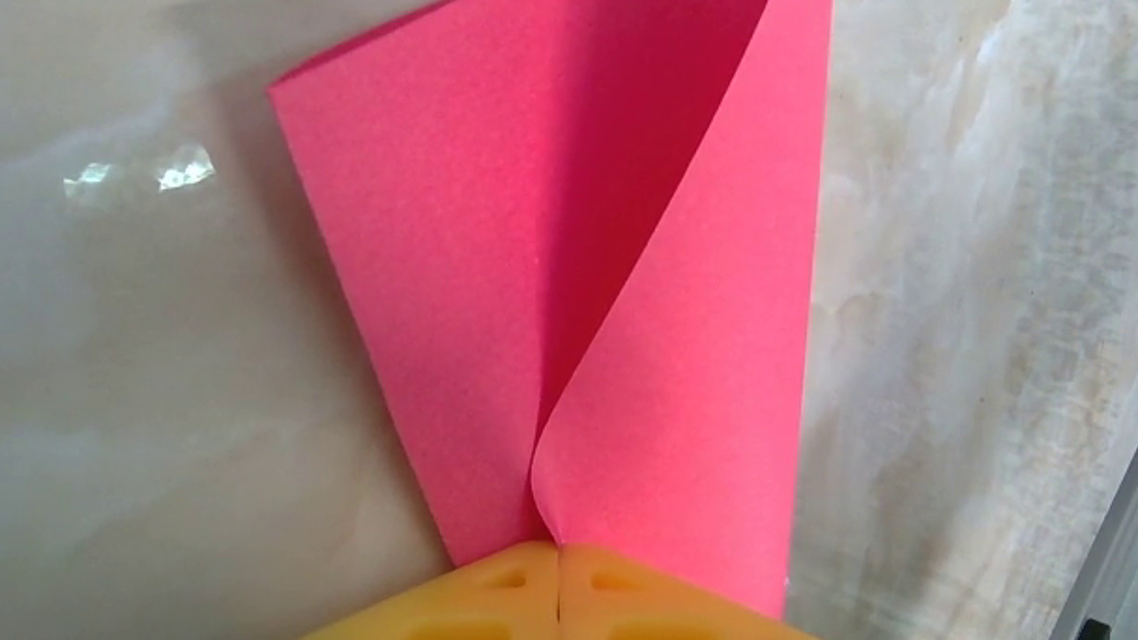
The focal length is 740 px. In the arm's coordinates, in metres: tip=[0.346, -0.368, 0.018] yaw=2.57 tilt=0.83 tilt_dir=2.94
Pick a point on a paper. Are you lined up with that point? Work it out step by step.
Paper: at (558, 167)
Going straight down, the gripper lands at: (552, 574)
Gap right in the image ≈ -0.005 m
Gap up in the image ≈ 0.052 m
Image right, in the arm's axes = (cos(yaw), sin(yaw)) = (cos(2.57), sin(2.57)) = (-0.841, 0.541)
Image up, in the arm's axes = (-sin(yaw), cos(yaw)) = (-0.541, -0.841)
Move = gap right * image right + gap up * image up = -0.005 * (-0.841, 0.541) + 0.052 * (-0.541, -0.841) = (-0.024, -0.046) m
New position = tip + move = (0.346, -0.368) + (-0.024, -0.046) = (0.322, -0.414) m
Length of the move = sqrt((-0.024)^2 + (-0.046)^2) = 0.052 m
Lined up (within 0.02 m)? 0.052 >= 0.02, so no
